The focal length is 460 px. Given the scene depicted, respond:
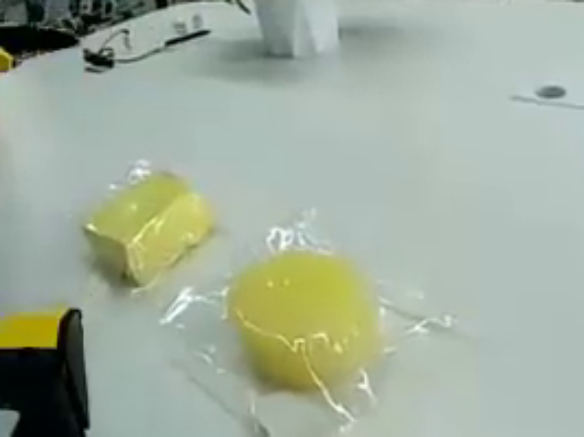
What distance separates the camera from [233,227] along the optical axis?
0.388m

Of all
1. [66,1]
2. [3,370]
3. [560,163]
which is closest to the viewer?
[3,370]

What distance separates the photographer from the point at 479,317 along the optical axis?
25.6cm

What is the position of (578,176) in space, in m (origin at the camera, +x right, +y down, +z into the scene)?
(0.238, -0.025, 0.334)

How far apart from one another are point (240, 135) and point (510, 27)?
1.762 feet

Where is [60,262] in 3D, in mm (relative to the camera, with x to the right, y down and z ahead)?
(-211, 50, 386)

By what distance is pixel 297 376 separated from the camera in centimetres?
24.0

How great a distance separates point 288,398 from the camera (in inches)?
9.50

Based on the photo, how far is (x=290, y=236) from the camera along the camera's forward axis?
36.3 centimetres

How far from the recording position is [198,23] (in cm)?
116.0

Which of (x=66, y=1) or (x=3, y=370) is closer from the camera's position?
(x=3, y=370)

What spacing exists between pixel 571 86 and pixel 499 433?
1.483 ft

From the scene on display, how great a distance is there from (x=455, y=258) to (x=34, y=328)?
0.874ft

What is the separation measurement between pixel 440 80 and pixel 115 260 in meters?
0.450

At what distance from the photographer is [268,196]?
416 millimetres

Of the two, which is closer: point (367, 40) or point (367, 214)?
point (367, 214)

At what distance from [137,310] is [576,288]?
0.968 feet

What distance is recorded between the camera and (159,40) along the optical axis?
43.65 inches

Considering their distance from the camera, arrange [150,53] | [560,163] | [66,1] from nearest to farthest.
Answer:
[560,163] < [150,53] < [66,1]

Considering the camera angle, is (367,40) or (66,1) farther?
(66,1)

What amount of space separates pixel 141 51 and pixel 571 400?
1119 mm

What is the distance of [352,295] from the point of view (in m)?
0.242

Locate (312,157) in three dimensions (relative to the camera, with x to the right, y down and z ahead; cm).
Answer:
(2.1, -6.1, 46.0)
